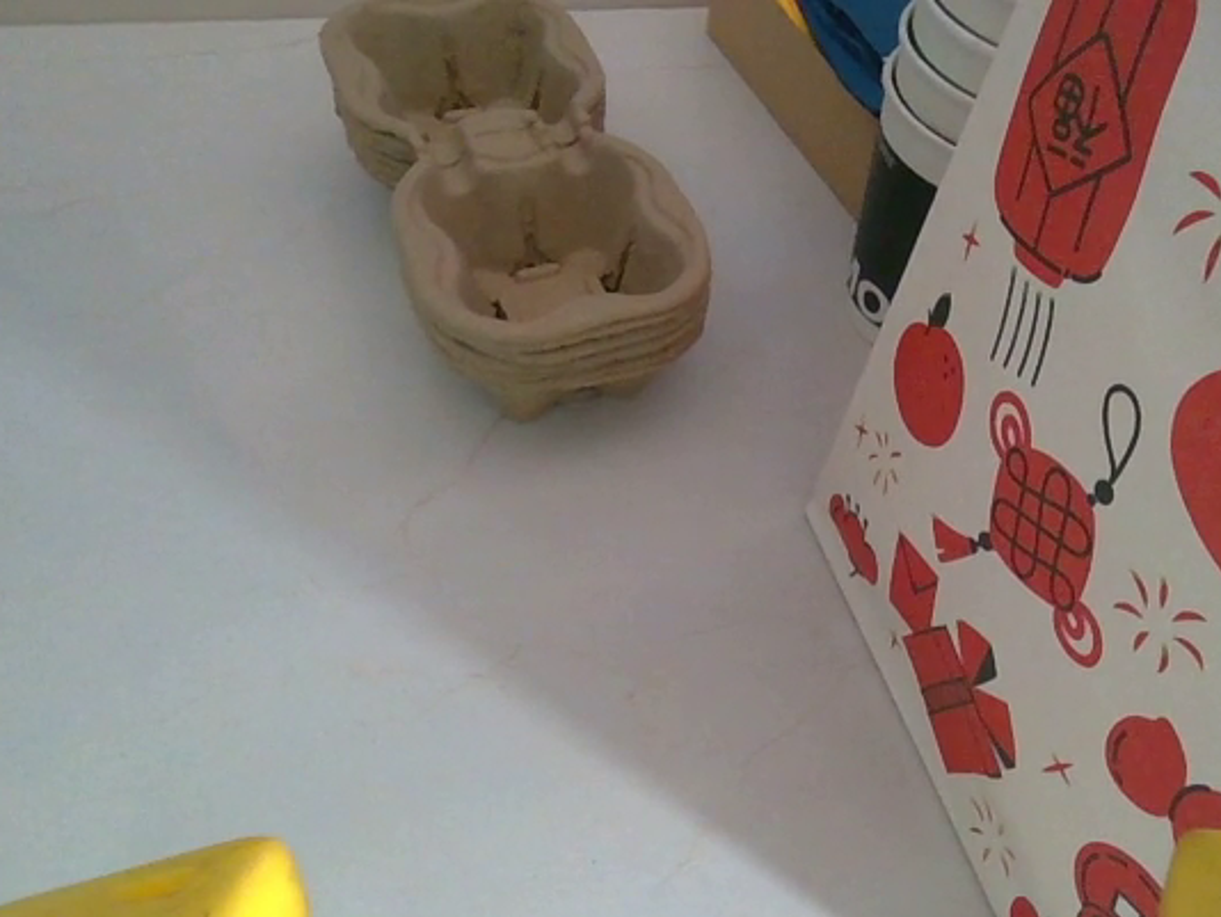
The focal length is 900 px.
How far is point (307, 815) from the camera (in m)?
0.270
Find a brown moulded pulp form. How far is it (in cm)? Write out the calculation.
Position in the image: (412, 62)
Edge pixels: (334, 104), (581, 36)
Size in pixels = √((581 − 334)² + (104 − 36)²) = 256 px
Real size ≈ 10.9 cm
Distance = focal length × real size / size in pixels = 900 × 10.9 / 256 = 38.3 cm
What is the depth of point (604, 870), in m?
0.273
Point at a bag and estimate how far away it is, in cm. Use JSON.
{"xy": [1130, 508], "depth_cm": 18.7}
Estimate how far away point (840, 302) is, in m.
0.419
